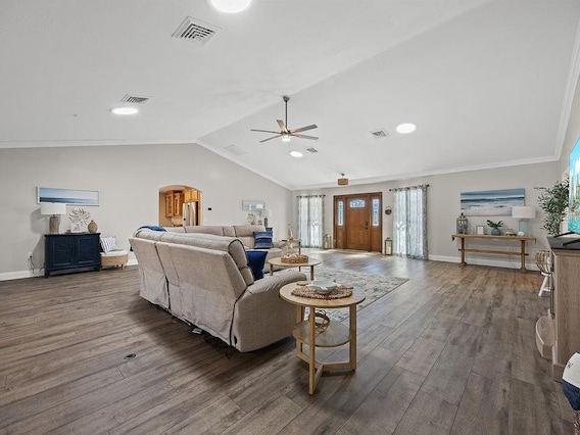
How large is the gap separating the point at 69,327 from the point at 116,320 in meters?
0.43

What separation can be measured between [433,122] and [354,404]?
16.2ft

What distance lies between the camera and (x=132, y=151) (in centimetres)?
667

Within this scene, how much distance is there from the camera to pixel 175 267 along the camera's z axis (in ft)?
9.78

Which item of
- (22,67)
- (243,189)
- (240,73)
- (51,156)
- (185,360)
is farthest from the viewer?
(243,189)

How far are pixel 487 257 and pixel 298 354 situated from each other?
637 centimetres

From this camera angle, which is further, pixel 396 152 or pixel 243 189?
pixel 243 189

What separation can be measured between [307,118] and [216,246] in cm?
395

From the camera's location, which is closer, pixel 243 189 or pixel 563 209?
pixel 563 209

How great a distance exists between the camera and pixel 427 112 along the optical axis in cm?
480

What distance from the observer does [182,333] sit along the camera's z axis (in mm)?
2815

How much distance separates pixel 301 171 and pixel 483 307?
20.6 ft

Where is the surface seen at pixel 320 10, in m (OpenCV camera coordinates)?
(0.28, -1.93, 2.56)

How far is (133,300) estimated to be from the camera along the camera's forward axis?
389 cm

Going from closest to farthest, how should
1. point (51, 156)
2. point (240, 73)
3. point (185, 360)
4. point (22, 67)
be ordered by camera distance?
point (185, 360)
point (22, 67)
point (240, 73)
point (51, 156)

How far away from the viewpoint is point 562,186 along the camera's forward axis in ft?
13.6

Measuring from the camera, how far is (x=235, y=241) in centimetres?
242

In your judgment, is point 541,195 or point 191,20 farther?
point 541,195

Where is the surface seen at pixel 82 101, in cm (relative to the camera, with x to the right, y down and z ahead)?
(-293, -163, 382)

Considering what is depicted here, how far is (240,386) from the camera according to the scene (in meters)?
1.94

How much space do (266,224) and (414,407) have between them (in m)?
8.21

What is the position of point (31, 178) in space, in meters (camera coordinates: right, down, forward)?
(-5.19, -0.79, 5.42)

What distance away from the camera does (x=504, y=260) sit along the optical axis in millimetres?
6432
